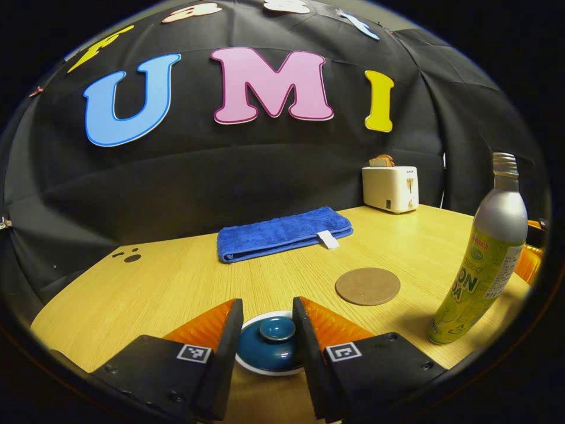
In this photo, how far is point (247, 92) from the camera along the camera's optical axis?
0.408m

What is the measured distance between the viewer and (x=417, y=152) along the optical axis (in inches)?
24.80

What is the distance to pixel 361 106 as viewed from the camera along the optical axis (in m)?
0.527

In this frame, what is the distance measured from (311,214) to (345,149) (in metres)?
0.279

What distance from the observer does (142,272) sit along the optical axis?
31.7cm

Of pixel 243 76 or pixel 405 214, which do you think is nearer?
pixel 243 76

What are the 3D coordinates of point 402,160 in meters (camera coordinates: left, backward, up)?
(-0.516, -0.656, 0.248)

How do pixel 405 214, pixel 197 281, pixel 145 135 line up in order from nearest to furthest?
1. pixel 197 281
2. pixel 145 135
3. pixel 405 214

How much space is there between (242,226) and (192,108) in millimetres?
416

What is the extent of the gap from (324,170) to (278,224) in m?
0.257

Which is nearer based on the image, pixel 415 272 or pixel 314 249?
pixel 415 272

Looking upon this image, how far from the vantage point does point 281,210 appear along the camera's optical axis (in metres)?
0.601

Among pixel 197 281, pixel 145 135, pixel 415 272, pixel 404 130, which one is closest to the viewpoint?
pixel 415 272

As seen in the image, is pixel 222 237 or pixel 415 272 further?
pixel 222 237

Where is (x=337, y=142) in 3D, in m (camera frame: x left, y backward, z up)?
(-0.185, -0.567, 0.258)

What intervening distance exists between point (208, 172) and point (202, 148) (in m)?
0.078

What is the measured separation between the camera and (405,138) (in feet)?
2.040

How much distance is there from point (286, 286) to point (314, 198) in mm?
415

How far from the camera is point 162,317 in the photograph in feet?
0.598

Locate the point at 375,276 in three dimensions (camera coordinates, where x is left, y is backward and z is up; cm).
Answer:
(-14.0, -24.0, -10.6)

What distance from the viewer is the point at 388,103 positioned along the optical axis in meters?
0.539

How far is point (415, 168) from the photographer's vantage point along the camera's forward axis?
50.1 cm

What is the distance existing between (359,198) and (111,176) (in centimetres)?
85.8
